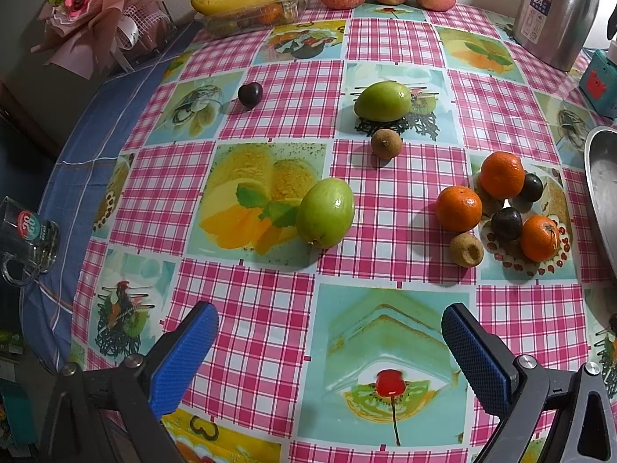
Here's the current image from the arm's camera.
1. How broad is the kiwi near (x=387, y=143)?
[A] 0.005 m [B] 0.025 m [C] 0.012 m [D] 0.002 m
[B]
